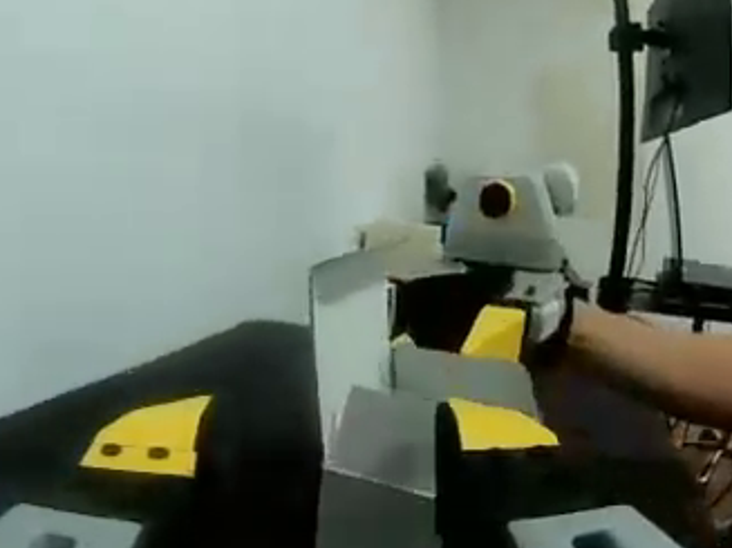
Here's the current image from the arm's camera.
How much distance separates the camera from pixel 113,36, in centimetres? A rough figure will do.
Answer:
47 cm
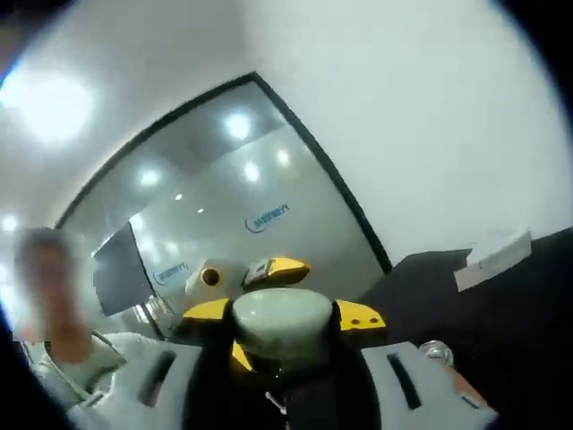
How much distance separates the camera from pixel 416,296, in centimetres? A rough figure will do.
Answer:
43 cm
